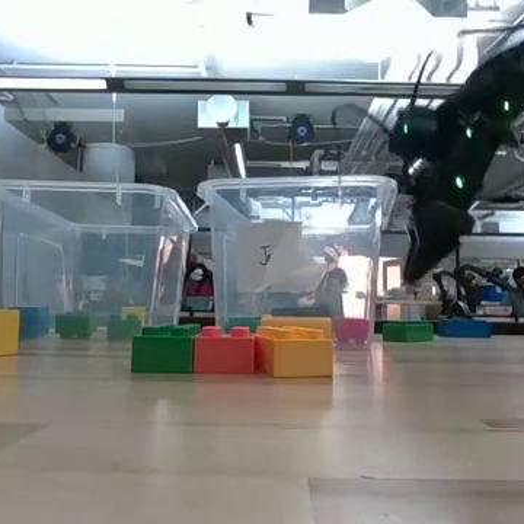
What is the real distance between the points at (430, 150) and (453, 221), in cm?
14.1
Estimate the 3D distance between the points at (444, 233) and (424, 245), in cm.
3.1
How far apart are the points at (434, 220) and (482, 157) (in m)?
0.121
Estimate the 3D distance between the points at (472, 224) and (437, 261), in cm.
7.0
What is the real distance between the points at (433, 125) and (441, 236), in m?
0.155
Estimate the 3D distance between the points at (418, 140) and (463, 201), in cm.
10.1
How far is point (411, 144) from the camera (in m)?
0.621
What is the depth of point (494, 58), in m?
0.548
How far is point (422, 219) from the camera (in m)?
0.515
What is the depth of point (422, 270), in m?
0.570
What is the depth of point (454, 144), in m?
0.575
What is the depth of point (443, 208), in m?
0.510
